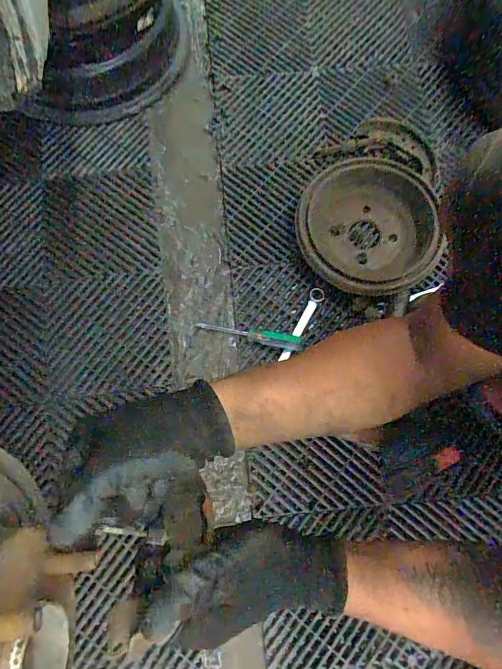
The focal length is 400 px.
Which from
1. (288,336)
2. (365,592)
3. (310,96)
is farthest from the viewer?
(310,96)

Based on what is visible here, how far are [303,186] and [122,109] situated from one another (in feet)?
1.205

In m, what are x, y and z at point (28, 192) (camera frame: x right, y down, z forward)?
(-0.391, -0.250, 0.695)

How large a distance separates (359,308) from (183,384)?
31.7cm

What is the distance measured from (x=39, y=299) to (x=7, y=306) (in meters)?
0.055

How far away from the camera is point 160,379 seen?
65.3cm

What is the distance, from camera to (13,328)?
0.655m

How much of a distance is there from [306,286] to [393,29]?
1.867 feet

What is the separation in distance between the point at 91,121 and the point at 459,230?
0.698 metres

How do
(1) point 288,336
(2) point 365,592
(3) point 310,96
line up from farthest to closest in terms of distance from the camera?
(3) point 310,96 > (1) point 288,336 > (2) point 365,592

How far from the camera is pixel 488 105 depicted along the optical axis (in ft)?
2.204

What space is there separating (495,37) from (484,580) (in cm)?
78.7

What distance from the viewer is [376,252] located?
0.683 m

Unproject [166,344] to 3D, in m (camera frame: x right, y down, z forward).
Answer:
(-0.142, 0.017, 0.665)

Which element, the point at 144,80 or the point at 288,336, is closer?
the point at 288,336

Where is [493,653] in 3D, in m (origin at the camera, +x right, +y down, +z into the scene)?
(0.160, 0.211, 0.261)

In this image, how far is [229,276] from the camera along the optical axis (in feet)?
2.268

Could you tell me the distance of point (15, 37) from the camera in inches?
9.75

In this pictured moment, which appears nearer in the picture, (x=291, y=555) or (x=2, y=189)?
(x=291, y=555)

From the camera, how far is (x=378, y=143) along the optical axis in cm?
70.3

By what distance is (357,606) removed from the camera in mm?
276

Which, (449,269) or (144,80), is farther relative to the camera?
(144,80)

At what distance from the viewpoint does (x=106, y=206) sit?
2.308 feet
